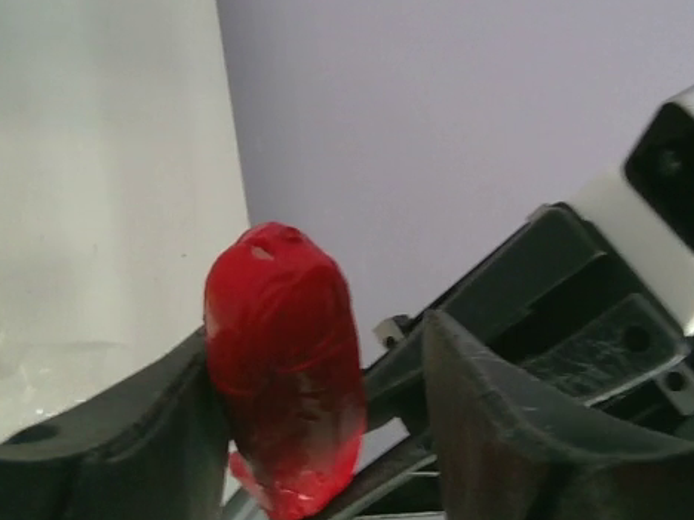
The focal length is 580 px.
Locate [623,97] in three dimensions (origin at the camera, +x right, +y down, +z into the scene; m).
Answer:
(0.267, -0.157, 0.554)

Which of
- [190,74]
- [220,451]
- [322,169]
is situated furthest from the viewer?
[322,169]

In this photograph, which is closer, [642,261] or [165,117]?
[642,261]

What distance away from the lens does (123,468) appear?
0.233 ft

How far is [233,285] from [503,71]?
54.8 centimetres

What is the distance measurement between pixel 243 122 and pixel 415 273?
0.262 m

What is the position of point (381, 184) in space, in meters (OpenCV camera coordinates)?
(0.038, -0.083, 0.635)

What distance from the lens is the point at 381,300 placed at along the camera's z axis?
0.658 m

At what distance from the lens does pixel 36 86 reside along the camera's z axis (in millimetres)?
354

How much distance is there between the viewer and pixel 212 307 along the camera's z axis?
104mm

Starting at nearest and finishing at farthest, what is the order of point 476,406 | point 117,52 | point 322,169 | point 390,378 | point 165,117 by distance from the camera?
point 476,406 → point 390,378 → point 117,52 → point 165,117 → point 322,169

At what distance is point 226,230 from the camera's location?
57.3 centimetres

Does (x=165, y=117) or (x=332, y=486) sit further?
(x=165, y=117)

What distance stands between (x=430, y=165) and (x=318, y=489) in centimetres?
51.6

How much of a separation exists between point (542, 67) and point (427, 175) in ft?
0.509

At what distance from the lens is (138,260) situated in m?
0.436

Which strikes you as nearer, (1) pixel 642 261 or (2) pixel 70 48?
(1) pixel 642 261

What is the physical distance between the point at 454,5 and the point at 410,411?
51.6cm

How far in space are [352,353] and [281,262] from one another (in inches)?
1.01

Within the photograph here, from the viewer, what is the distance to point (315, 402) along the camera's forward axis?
4.47 inches

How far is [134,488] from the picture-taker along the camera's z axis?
7.5 centimetres

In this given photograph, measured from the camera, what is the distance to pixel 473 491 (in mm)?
101

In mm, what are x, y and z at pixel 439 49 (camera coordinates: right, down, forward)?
(96, -218, 594)
